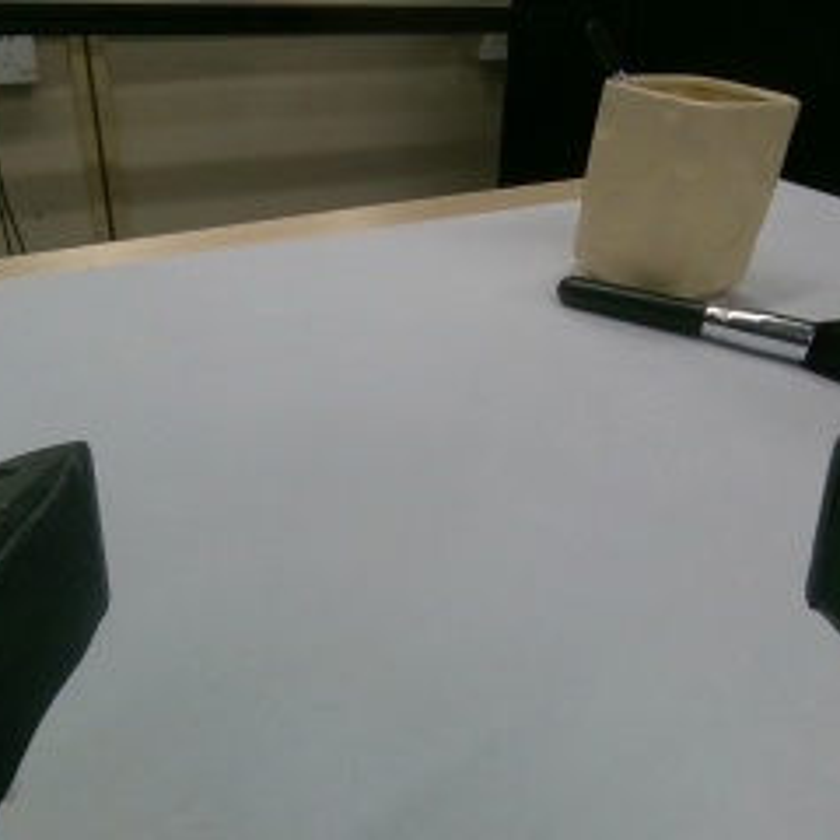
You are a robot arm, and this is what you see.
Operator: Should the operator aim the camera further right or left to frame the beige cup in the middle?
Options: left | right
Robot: right
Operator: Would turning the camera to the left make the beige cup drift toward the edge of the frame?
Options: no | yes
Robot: yes
